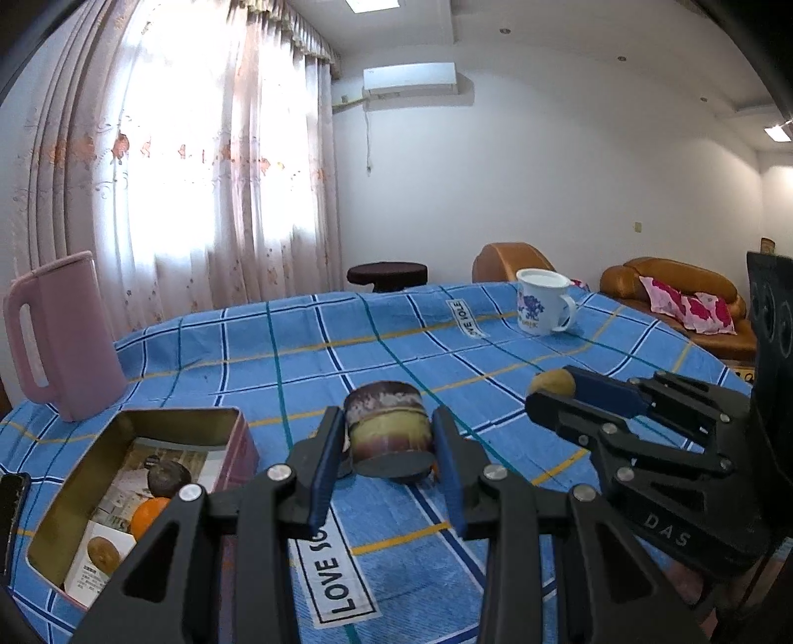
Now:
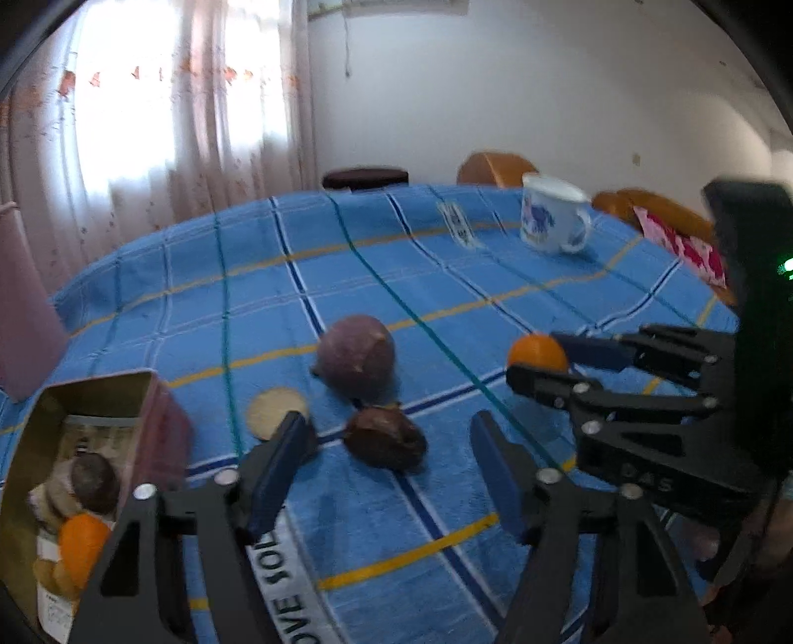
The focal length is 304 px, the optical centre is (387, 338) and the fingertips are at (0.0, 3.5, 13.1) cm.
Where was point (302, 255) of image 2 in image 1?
[339, 343]
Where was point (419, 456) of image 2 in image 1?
[426, 474]
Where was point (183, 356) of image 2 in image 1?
[246, 408]
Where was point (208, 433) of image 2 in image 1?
[270, 459]
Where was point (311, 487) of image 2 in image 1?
[348, 491]
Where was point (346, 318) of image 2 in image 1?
[376, 382]
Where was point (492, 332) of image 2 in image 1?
[485, 397]
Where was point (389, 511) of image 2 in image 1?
[404, 507]
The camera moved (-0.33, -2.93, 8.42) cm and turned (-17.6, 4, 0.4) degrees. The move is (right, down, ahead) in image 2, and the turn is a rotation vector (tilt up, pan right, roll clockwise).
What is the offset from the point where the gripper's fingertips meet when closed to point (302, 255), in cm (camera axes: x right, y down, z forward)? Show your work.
In image 1: (339, 343)
Lens distortion: too large to triangulate
Depth ≈ 33.6 cm
Right of the camera ≈ -10.0 cm
Down from the camera ≈ -9.8 cm
Offset = (right, down, depth) − fingertips = (-10.0, -9.8, 33.6) − (0.0, 3.5, 13.1) = (-10.0, -13.3, 20.5) cm
Between the fingers? no
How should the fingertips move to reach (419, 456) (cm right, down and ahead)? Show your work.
In image 1: (426, 474)
Lens distortion: small
With the camera's turn undone = (426, 474) rotated by (17.6, -4, -0.4) degrees = (403, 372)
Parallax in y = 372 − 456 = -84 px
Pixels from centre = 372 − 338 = 34 px
Depth = (focal length × move down − pixels from centre × move ahead) / parallax = (304 × (-2.93) − 34 × 8.42) / (-84) = (-890.72 − 286.28) / (-84) = -1177 / (-84) = 14.0 cm
Right of the camera ≈ 1.5 cm
Down from the camera ≈ 5.7 cm
Offset = (right, down, depth) − fingertips = (1.5, 5.7, 14.0) − (0.0, 3.5, 13.1) = (1.5, 2.2, 0.9) cm
Between the fingers? no
